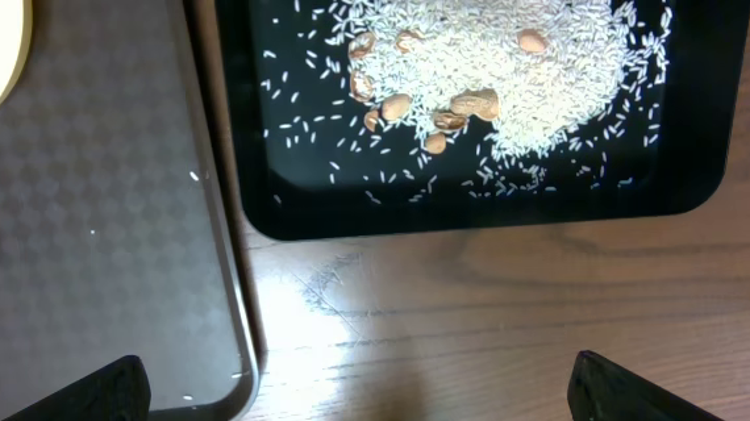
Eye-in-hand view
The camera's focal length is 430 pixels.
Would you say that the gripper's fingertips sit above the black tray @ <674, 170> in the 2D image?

No

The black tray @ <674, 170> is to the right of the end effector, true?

Yes

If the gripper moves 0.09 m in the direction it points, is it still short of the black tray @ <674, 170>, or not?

Yes

